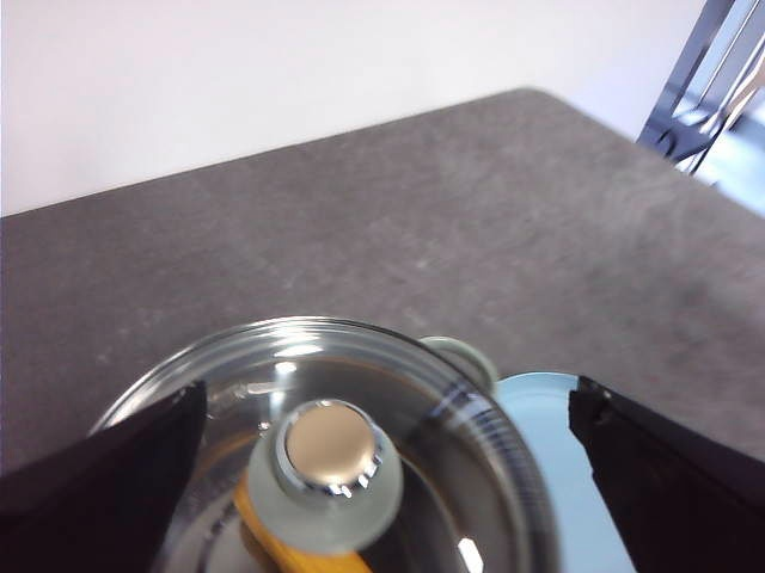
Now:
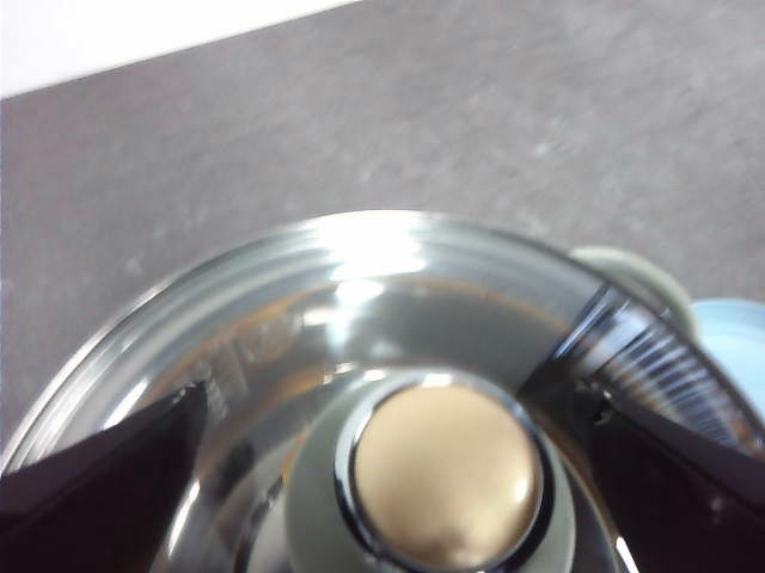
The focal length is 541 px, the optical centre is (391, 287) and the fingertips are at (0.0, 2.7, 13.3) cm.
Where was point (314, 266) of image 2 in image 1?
[257, 350]
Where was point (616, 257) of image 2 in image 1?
[454, 342]
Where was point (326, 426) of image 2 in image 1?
[269, 434]
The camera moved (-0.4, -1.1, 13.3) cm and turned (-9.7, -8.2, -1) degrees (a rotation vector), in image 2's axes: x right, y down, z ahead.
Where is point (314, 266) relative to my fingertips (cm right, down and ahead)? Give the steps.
Match in image 1: (257, 350)
Lens distortion: small
With the camera's turn undone = (257, 350) rotated by (9.7, 8.2, 1) degrees = (337, 256)
Shift in x = 337 - 314 = 23 px
Pixels from centre = 337 - 391 = -54 px
Depth = (focal length × move right - pixels from centre × move ahead) / shift = (541 × (-0.4) - (-54) × 13.3) / 23 = (-216.4 - (-718.2)) / 23 = 501.8 / 23 = 21.8 cm
Right of the camera = (x - centre x) × depth / focal length = (314 - 391) × 21.8 / 541 = -3.1 cm
Down from the camera = (y - centre y) × depth / focal length = (266 - 287) × 21.8 / 541 = -0.8 cm
From the fingertips = (right, down, depth) - fingertips = (-3.1, -0.8, 21.8) - (0.0, 2.7, 13.3) = (-3.1, -3.5, 8.5) cm
Is that point where the fingertips would close? no
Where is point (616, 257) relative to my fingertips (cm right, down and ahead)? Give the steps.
Match in image 1: (454, 342)
Lens distortion: small
With the camera's turn undone = (454, 342) rotated by (9.7, 8.2, 1) degrees = (534, 252)
Shift in x = 534 - 616 = -82 px
Pixels from centre = 534 - 391 = 143 px
Depth = (focal length × move right - pixels from centre × move ahead) / shift = (541 × (-0.4) - 143 × 13.3) / (-82) = (-216.4 - 1901.9) / (-82) = -2118.3 / (-82) = 25.8 cm
Right of the camera = (x - centre x) × depth / focal length = (616 - 391) × 25.8 / 541 = 10.7 cm
Down from the camera = (y - centre y) × depth / focal length = (257 - 287) × 25.8 / 541 = -1.4 cm
From the fingertips = (right, down, depth) - fingertips = (10.7, -1.4, 25.8) - (0.0, 2.7, 13.3) = (10.7, -4.1, 12.5) cm
Is that point where the fingertips would close? no
